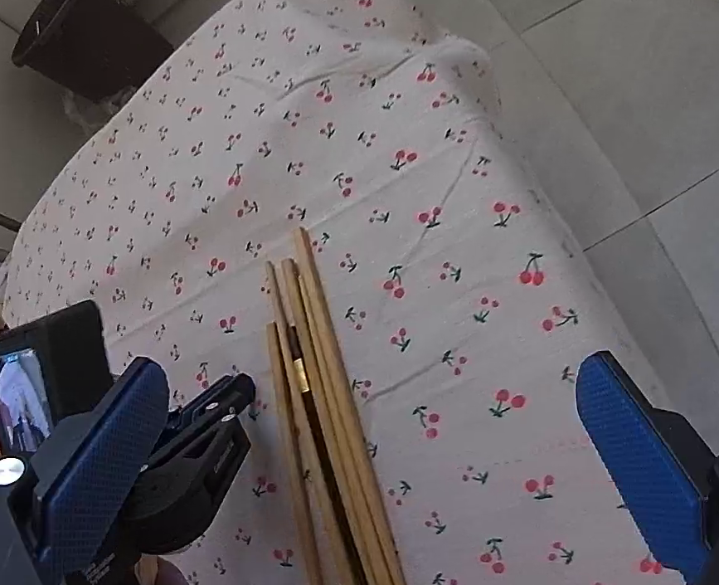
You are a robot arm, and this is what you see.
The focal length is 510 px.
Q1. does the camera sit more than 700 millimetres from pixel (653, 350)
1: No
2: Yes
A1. 1

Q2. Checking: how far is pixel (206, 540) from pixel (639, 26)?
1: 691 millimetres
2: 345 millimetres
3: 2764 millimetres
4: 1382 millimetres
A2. 1

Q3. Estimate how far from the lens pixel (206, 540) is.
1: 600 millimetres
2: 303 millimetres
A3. 2

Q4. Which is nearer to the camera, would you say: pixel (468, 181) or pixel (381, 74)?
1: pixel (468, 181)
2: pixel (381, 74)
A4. 1

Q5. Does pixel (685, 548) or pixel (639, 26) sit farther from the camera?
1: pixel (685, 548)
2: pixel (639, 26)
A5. 2

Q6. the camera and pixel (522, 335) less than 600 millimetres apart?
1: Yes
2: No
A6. 1

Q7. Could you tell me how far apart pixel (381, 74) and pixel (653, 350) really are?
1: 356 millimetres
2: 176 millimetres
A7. 1

